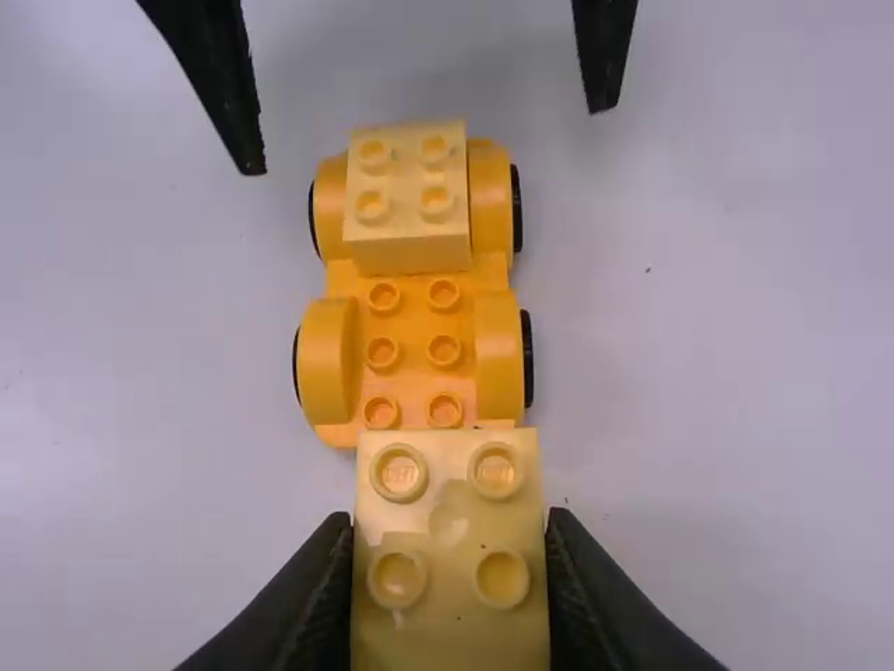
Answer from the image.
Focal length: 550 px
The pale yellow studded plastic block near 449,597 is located 1 cm from the end effector's fingertips.
